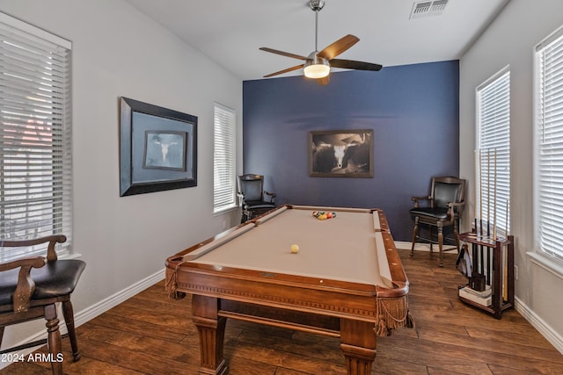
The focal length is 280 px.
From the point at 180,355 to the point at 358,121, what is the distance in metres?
4.05

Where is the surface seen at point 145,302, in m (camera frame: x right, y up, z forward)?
(-1.31, -1.11, 2.73)

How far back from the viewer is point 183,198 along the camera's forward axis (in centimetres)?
367

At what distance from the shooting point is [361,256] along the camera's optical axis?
5.65 feet

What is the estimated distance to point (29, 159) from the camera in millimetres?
2035

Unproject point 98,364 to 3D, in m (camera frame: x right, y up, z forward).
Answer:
(-1.20, -1.16, 1.86)

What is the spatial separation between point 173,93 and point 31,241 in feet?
7.25

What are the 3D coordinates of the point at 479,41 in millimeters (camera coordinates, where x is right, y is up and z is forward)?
(2420, 1781, 3463)

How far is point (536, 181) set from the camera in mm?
2326

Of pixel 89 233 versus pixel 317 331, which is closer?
pixel 317 331

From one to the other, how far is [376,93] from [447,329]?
3.54 meters

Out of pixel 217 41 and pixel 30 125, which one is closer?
pixel 30 125

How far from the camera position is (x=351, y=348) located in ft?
4.31

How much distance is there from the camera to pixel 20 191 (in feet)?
6.59

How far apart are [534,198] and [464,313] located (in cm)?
113

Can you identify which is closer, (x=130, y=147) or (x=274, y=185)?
(x=130, y=147)

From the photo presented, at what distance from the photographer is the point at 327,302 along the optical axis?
1.28m

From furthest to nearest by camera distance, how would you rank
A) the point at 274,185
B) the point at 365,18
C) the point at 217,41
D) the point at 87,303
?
the point at 274,185 → the point at 217,41 → the point at 365,18 → the point at 87,303

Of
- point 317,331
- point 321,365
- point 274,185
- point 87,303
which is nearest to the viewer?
point 317,331

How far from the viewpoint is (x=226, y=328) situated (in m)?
2.29

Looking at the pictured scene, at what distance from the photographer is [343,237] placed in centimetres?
218

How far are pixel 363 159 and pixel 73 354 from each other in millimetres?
4223

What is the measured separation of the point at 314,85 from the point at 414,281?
11.2 ft
